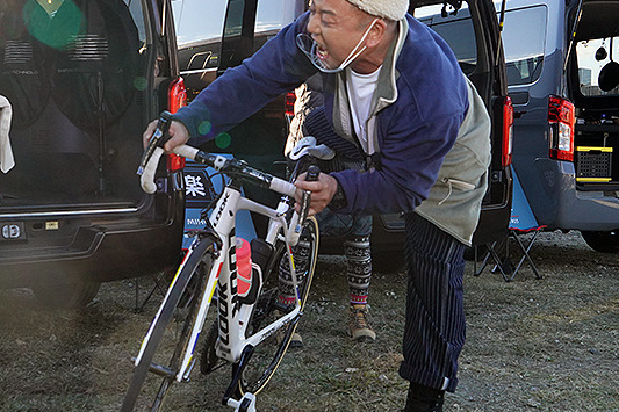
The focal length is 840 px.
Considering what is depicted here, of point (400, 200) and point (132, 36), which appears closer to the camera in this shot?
point (400, 200)

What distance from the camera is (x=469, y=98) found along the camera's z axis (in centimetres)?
266

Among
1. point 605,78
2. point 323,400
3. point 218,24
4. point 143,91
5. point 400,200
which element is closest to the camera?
point 400,200

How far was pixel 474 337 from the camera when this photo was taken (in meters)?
4.40

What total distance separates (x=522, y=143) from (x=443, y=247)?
350 centimetres

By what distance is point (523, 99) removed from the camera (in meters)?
5.94

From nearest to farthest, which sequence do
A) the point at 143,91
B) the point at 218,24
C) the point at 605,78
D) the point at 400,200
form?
the point at 400,200 < the point at 143,91 < the point at 218,24 < the point at 605,78

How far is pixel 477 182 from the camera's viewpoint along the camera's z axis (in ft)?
8.84

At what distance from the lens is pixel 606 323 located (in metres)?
4.84

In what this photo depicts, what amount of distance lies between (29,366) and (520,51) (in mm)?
4222

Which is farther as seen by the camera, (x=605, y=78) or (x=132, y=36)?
(x=605, y=78)

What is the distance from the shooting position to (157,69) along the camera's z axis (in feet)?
12.3

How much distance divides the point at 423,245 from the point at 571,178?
3.36 m

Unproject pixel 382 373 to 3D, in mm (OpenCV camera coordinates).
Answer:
(319, 728, 3683)

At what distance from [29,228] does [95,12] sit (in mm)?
1298

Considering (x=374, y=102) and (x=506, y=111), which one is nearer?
(x=374, y=102)

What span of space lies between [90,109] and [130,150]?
1.67 ft

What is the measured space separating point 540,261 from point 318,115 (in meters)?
4.45

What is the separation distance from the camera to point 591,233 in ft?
24.6

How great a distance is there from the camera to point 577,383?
144 inches

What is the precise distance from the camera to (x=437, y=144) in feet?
7.68

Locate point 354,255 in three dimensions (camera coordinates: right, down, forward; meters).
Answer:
(0.23, 0.25, 4.27)

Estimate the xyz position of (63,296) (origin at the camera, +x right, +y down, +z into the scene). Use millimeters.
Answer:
(-1292, 475, 4425)
